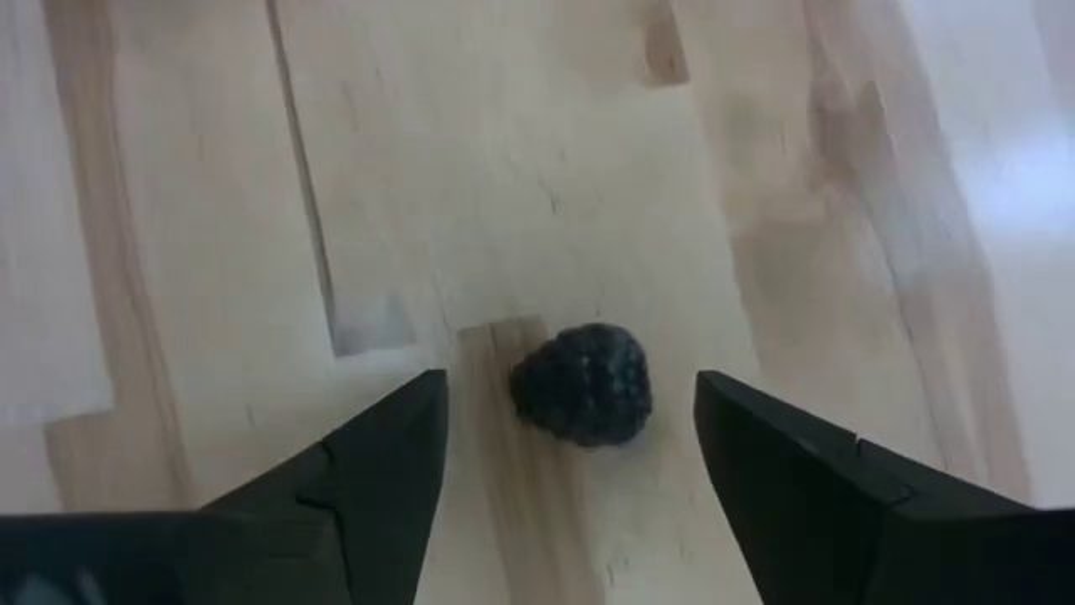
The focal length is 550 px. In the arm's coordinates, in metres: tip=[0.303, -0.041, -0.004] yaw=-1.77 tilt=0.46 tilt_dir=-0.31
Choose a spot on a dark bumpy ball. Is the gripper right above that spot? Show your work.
Dark bumpy ball: at (580, 384)
Where the gripper would land: (588, 394)
Offset right in the picture ≈ -0.001 m
Offset up in the picture ≈ 0.002 m
Picture right, in the arm's axes = (cos(yaw), sin(yaw)) = (cos(-1.77), sin(-1.77)) = (-0.198, -0.980)
Picture up, in the arm's axes = (-sin(yaw), cos(yaw)) = (0.980, -0.198)
Move = offset right × picture right + offset up × picture up = -0.001 × (-0.198, -0.980) + 0.002 × (0.980, -0.198) = (0.002, 0.001) m
Target = tip + move = (0.303, -0.041) + (0.002, 0.001) = (0.305, -0.040) m
Length of the move = √(0.002² + 0.001²) = 0.002 m
Lined up (within 0.02 m)? 0.002 < 0.02, so yes
